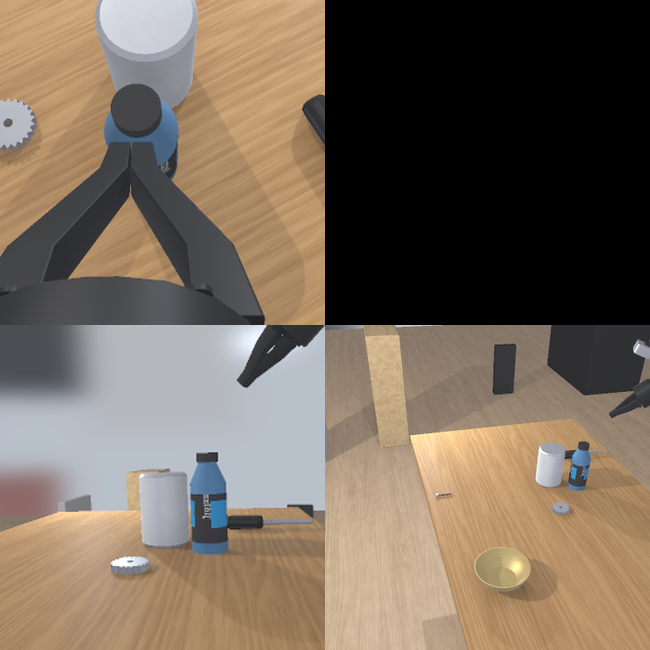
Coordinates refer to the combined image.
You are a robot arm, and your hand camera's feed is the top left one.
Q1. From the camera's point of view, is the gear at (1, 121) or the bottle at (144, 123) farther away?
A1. The gear

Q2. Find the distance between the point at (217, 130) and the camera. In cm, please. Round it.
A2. 40 cm

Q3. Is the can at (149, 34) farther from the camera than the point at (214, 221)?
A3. No

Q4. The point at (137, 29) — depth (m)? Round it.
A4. 0.30 m

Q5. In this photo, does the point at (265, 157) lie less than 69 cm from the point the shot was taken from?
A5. Yes

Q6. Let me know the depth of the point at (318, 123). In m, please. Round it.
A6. 0.38 m

